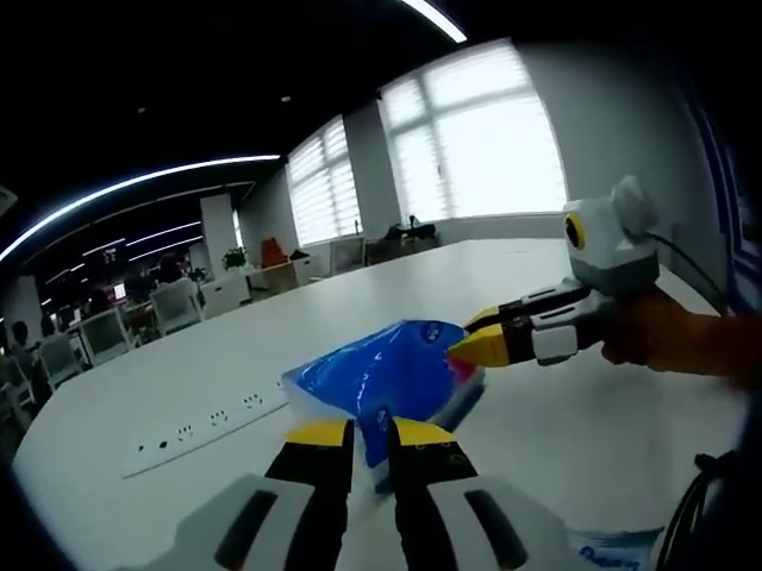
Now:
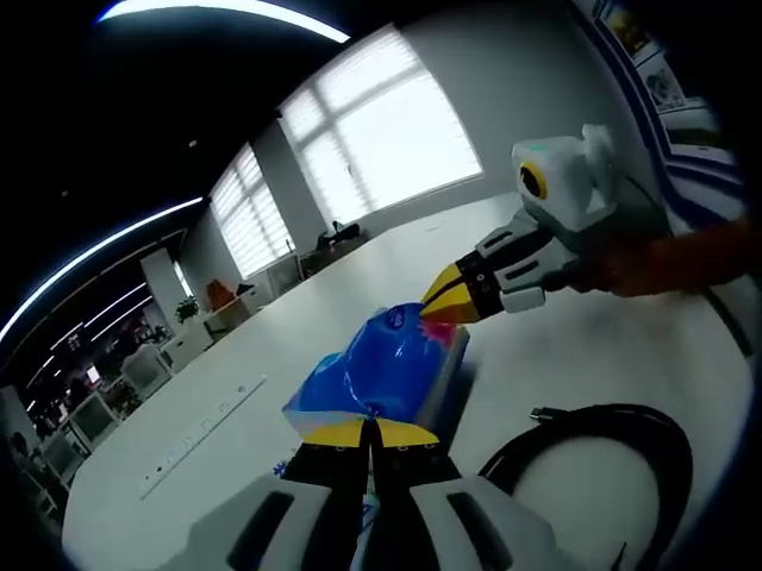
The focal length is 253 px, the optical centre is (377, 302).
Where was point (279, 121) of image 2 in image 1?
[377, 103]
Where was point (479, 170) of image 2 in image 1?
[566, 208]
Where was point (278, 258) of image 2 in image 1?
[341, 236]
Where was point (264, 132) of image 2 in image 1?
[360, 110]
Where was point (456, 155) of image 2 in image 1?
[548, 187]
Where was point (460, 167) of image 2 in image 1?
[549, 200]
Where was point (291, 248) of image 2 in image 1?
[358, 229]
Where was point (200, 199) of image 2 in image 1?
[277, 157]
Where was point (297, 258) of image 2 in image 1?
[363, 241]
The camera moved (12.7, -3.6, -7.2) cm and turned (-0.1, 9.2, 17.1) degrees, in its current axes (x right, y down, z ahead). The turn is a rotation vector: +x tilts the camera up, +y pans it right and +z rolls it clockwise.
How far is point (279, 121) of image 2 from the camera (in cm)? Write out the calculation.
Same point in image 1: (377, 103)
Lens distortion: too large to triangulate
Depth by eye ≈ 235.9 cm
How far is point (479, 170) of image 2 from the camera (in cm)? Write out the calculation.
Same point in image 1: (566, 208)
Lens distortion: too large to triangulate
Depth by eye ≈ 177.1 cm
